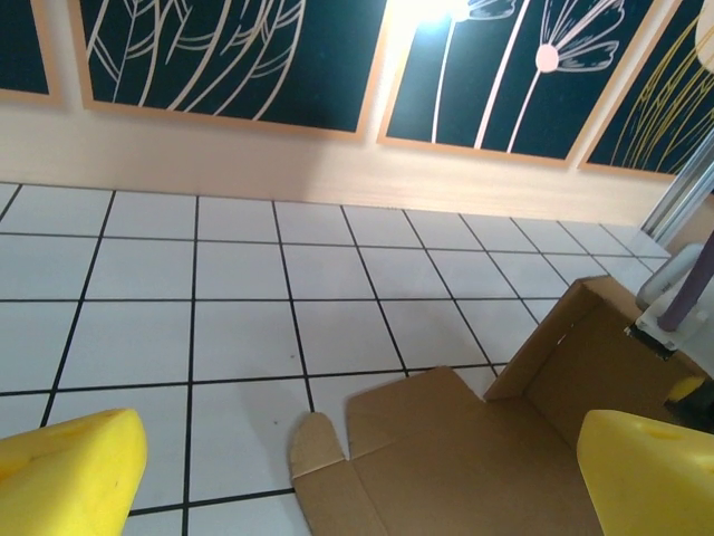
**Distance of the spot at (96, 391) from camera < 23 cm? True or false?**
False

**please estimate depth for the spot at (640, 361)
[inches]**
About 13.4 in

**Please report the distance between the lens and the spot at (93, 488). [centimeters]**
About 7.7 cm

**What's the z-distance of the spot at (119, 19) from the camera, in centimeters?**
About 44.4 cm

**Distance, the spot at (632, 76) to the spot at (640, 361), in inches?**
About 19.0 in

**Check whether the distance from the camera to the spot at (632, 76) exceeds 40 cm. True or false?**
True

